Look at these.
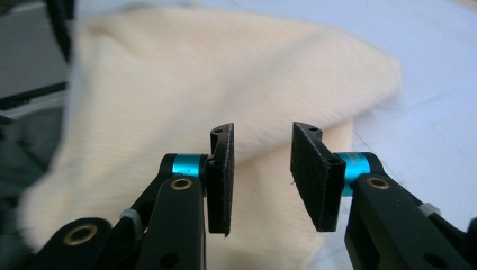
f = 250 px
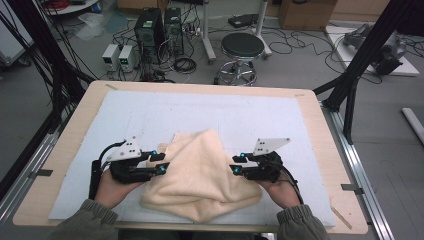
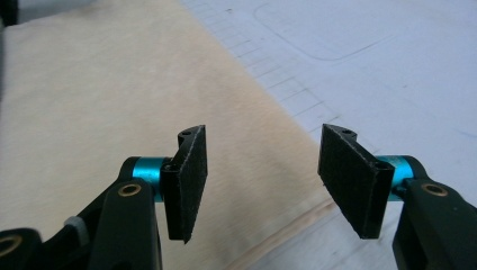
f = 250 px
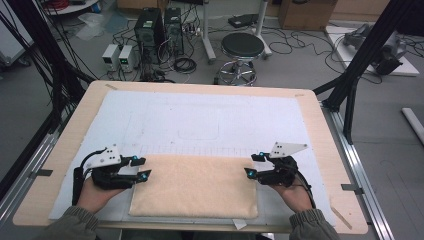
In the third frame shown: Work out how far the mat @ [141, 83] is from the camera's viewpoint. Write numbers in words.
Nine inches
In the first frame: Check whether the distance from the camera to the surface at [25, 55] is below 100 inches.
Yes
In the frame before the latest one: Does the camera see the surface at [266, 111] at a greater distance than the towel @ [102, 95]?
No
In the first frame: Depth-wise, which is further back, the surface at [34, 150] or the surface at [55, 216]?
The surface at [34, 150]
